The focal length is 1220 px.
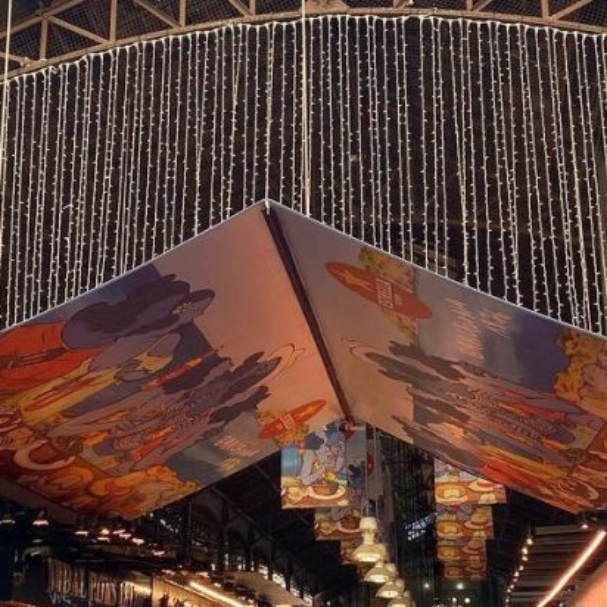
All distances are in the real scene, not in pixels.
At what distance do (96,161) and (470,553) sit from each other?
878cm

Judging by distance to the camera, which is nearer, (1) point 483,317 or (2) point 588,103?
(1) point 483,317

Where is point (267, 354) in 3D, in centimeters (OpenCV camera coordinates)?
(-31, 43, 1052)

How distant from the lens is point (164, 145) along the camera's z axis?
493 inches

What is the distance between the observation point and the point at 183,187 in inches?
532

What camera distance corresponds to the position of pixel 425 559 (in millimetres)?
32974

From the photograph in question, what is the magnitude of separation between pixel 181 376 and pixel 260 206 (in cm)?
324

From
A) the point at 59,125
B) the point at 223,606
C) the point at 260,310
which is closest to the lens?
the point at 260,310

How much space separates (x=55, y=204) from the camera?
44.2ft

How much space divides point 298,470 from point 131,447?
2.16 metres

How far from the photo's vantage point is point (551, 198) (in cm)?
1273

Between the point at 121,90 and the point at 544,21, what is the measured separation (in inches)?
176

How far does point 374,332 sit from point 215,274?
1.55m

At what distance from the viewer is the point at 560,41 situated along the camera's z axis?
12.1 metres

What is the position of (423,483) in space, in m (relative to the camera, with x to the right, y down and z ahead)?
(2.16, 3.24, 22.38)

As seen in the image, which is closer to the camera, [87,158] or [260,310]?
[260,310]

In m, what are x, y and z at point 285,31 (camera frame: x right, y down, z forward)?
(-0.19, -2.79, 12.34)

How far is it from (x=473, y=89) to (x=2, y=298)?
6.02 m

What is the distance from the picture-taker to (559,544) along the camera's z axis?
16620 mm

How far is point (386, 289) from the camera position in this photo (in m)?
8.22

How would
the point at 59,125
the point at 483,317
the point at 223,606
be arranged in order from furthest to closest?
the point at 223,606 > the point at 59,125 > the point at 483,317

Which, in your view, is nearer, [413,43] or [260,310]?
[260,310]

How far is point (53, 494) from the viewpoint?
40.2 ft
